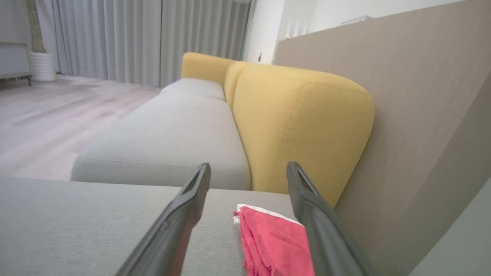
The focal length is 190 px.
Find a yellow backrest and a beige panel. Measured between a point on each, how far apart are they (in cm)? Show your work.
Yellow backrest: at (302, 126), depth ≈ 53.3 cm
Beige panel: at (403, 114), depth ≈ 50.6 cm
Offset in the image plane ≈ 27.2 cm
Depth offset = 53.3 - 50.6 = 2.7 cm
Distance = sqrt(offset in the image plane^2 + depth offset^2) = sqrt(27.2^2 + 2.7^2) = 27.3 cm
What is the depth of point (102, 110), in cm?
188.5
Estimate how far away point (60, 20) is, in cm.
279.0
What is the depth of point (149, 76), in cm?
339.1
